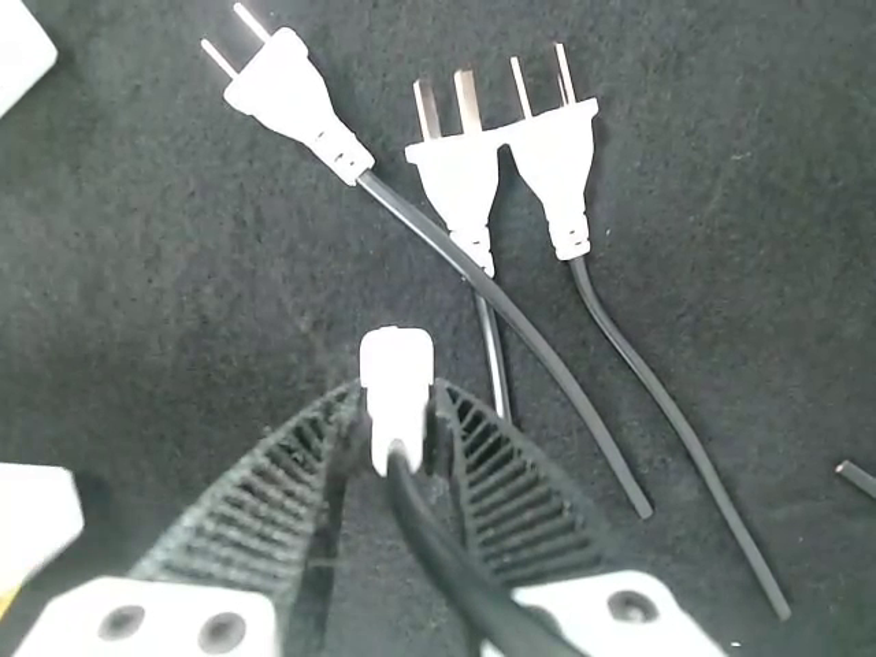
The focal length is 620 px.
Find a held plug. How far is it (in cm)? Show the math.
Pixel: (396, 368)
Endpoints: (367, 402), (428, 398)
Span in pixels = √((428 − 367)² + (402 − 398)²) = 61 px
Actual span ≈ 1.3 cm
Distance from the camera = focal length × actual span / span in pixels = 620 × 1.3 / 61 = 13.2 cm
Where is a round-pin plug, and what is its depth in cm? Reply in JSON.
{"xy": [282, 91], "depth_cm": 15.7}
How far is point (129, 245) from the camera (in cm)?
17.9
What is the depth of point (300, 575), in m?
0.08
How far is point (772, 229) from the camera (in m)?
0.17
